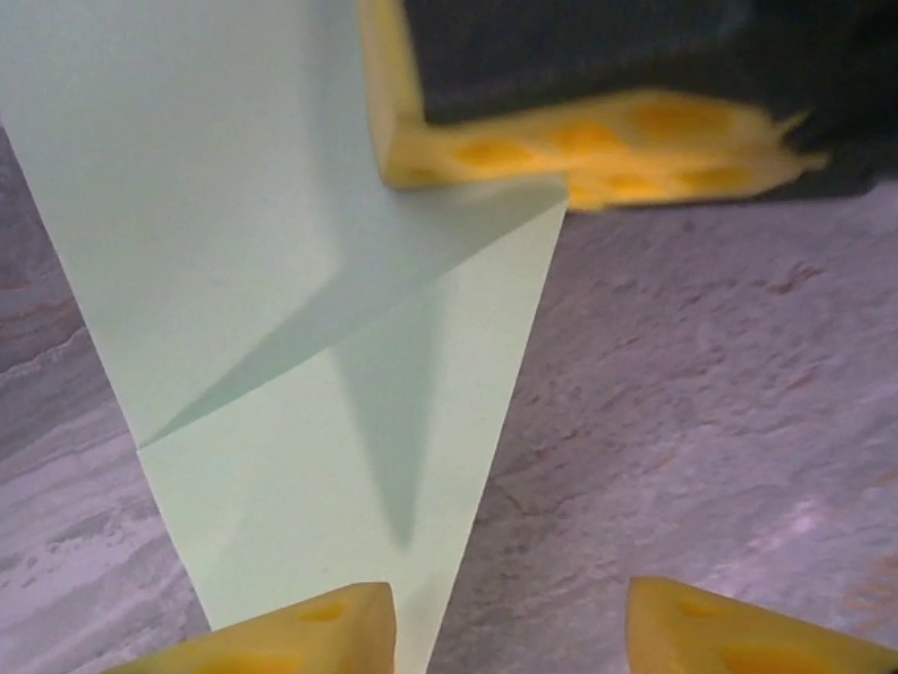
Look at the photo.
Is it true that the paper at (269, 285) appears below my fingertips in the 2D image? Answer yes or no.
No
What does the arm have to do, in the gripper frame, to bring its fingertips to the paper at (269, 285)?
4.9 centimeters to the left, 3.4 centimeters up, 5.4 centimeters forward
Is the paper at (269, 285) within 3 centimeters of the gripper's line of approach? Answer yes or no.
No
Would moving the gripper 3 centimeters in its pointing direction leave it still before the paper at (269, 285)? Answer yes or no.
Yes
